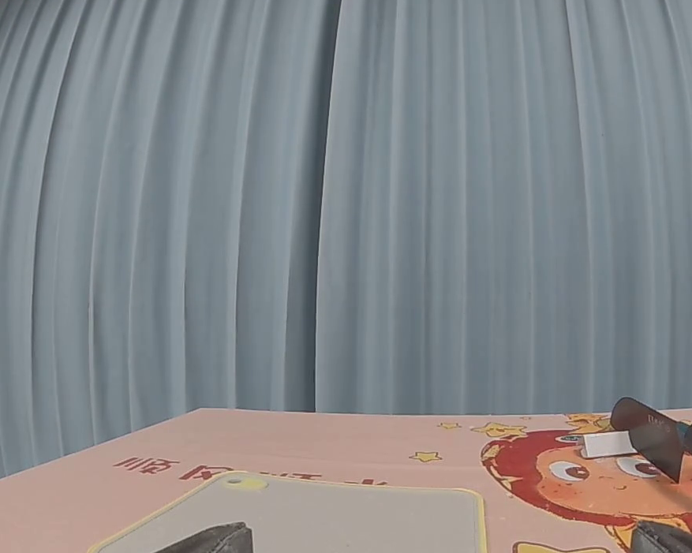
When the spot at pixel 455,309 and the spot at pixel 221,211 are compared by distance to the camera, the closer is the spot at pixel 455,309.
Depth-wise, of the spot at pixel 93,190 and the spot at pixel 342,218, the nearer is the spot at pixel 342,218.
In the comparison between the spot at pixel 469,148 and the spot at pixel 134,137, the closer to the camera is the spot at pixel 469,148.
